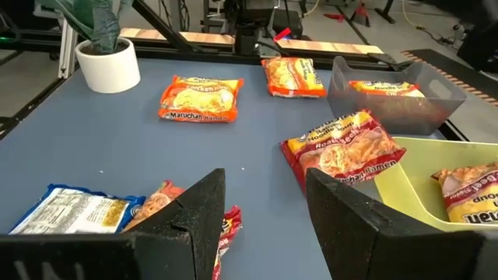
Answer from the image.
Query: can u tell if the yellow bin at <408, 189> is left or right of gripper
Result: Relative to the gripper, the yellow bin at <408, 189> is on the right.
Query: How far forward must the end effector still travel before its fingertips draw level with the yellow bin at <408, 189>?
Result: The axial distance from the jaws to the yellow bin at <408, 189> is 138 millimeters.
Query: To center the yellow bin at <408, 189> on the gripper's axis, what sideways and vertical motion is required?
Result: Aligning the claw with the yellow bin at <408, 189> in the gripper's frame takes 159 millimeters right and 89 millimeters down.
